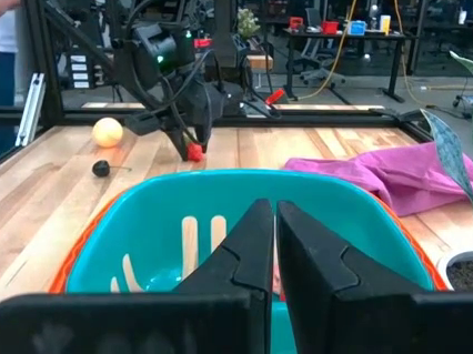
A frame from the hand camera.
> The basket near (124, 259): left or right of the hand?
left
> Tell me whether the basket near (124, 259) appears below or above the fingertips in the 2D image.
below
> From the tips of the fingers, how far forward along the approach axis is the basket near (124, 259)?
about 0.148 meters
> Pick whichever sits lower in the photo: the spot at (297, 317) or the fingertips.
the spot at (297, 317)
